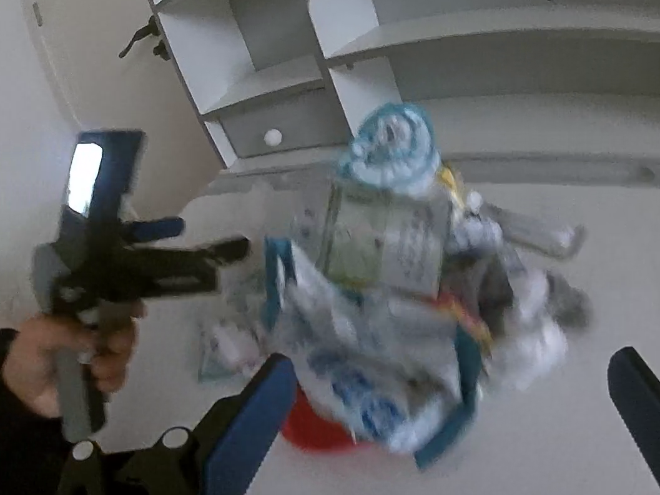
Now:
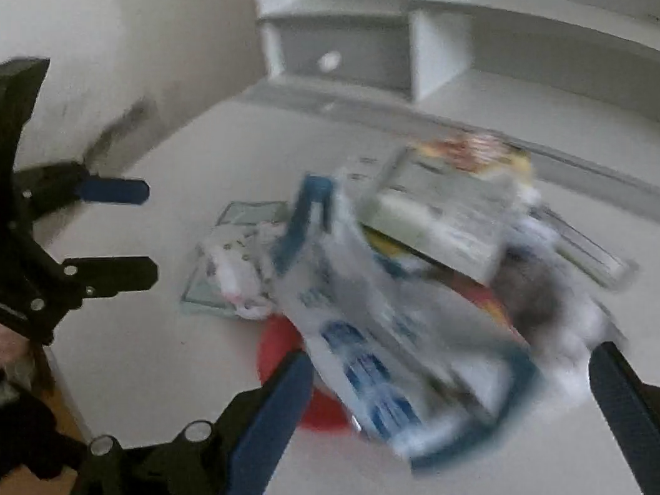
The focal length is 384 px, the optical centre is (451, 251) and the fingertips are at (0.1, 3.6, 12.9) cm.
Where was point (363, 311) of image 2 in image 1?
[335, 337]
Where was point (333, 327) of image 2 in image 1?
[317, 359]
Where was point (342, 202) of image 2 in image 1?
[298, 253]
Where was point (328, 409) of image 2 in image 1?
[332, 430]
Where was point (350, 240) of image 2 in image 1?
[312, 282]
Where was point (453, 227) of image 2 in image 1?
[395, 250]
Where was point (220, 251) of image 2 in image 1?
[219, 328]
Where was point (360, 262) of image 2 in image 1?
[324, 298]
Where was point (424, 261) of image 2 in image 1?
[381, 286]
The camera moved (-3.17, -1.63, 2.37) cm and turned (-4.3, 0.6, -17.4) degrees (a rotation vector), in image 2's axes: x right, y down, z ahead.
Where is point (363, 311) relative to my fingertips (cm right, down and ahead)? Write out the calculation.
Same point in image 1: (335, 337)
Lens distortion: too large to triangulate
Estimated depth ~ 15.7 cm
Right of the camera = (x - centre x) * depth / focal length = (363 - 451) * 15.7 / 384 = -3.6 cm
Down from the camera = (y - centre y) * depth / focal length = (311 - 251) * 15.7 / 384 = 2.5 cm
From the fingertips = (right, down, depth) - fingertips = (-3.6, 2.5, 15.7) - (0.1, 3.6, 12.9) = (-3.7, -1.1, 2.8) cm
Would closing now pinch that exact spot? no
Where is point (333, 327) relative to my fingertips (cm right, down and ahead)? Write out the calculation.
Same point in image 1: (317, 359)
Lens distortion: small
Corrected for the turn = (317, 359) rotated by (4.3, -0.6, 17.4) degrees = (293, 284)
Parallax in y = 284 - 327 = -43 px
Pixels from centre = 284 - 251 = 33 px
Depth = (focal length * move down - pixels from centre * move ahead) / parallax = (384 * (-1.63) - 33 * 2.37) / (-43) = (-625.92 - 78.21) / (-43) = -704.13 / (-43) = 16.4 cm
Right of the camera ~ -5.3 cm
Down from the camera ~ 3.4 cm
From the fingertips = (right, down, depth) - fingertips = (-5.3, 3.4, 16.4) - (0.1, 3.6, 12.9) = (-5.4, -0.2, 3.5) cm
Would closing now pinch that exact spot? no
